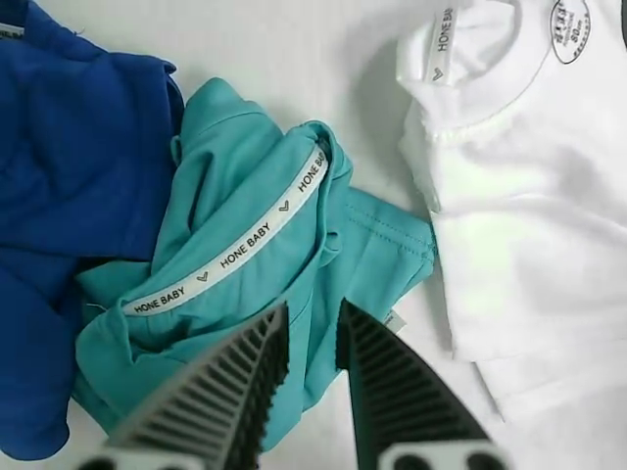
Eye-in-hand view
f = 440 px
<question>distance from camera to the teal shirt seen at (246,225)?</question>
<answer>19.7 centimeters.</answer>
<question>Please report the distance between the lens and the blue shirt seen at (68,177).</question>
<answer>22.0 centimeters.</answer>
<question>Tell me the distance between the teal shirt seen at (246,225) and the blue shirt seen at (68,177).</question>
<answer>9.8 centimeters.</answer>
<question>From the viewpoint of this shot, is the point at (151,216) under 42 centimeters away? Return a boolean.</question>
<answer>True</answer>
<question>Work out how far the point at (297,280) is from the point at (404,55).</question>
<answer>11.9 centimeters.</answer>
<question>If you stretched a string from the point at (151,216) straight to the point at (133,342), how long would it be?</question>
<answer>6.2 centimeters.</answer>
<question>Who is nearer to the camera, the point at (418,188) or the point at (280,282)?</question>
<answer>The point at (280,282).</answer>
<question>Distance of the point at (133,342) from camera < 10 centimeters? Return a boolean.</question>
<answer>False</answer>
